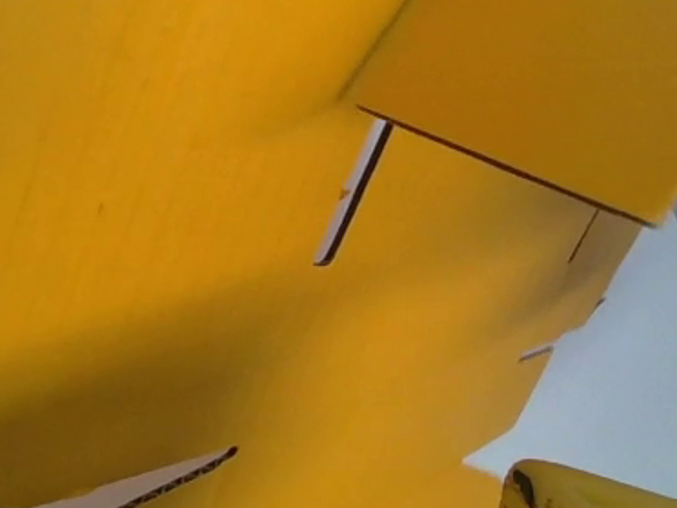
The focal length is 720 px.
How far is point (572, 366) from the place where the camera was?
41.1cm

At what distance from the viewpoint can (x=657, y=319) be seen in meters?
0.54

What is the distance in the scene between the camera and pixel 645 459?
439 mm

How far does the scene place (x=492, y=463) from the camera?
32.0 cm

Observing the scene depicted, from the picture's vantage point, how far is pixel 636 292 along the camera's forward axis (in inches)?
20.82

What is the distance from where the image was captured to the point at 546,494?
8.2cm

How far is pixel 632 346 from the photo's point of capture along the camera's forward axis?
0.49 metres

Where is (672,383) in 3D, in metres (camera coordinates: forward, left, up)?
(0.518, -0.223, -0.087)

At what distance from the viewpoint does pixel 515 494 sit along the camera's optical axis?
89mm

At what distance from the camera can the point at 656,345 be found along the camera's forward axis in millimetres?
522
